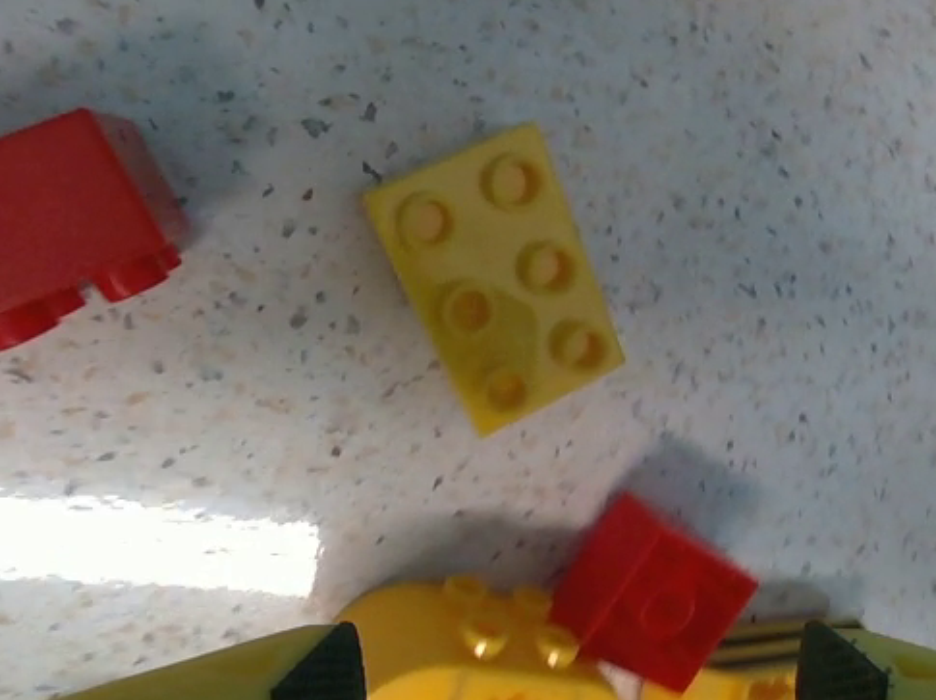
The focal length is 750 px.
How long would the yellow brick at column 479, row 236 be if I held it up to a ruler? 47 millimeters.
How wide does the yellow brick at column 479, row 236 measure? 31 millimeters.
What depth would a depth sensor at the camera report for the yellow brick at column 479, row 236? 126 millimeters.
